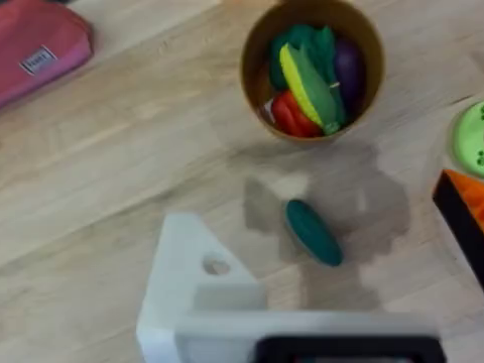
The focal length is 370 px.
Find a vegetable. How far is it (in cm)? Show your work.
Pixel: (313, 232)
Opposite edges: (288, 201), (338, 264)
Size in the image = √((338 - 288)² + (264 - 201)²) = 80 px
Actual size ≈ 9.0 cm
Distance from the camera = focal length × actual size / size in the image = 370 × 9.0 / 80 = 41.6 cm
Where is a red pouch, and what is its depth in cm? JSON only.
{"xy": [10, 54], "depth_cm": 40.6}
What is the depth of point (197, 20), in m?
0.485
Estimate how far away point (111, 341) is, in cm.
44.7
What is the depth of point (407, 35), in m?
0.457
